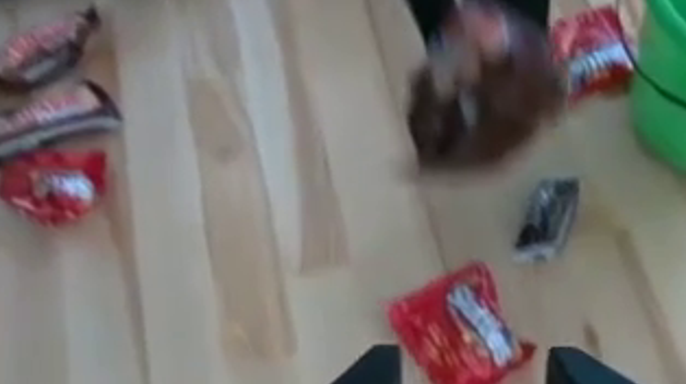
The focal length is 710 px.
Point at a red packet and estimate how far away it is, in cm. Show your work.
Pixel: (459, 339)
Edge pixels: (418, 361), (499, 313)
Span in the image = sqrt((499 - 418)^2 + (361 - 313)^2) = 94 px
True span: about 5.5 cm
Distance from the camera = focal length * true span / span in the image = 710 * 5.5 / 94 = 41.5 cm
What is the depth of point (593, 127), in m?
0.491
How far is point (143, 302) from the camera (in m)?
0.432
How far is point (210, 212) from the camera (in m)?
0.458
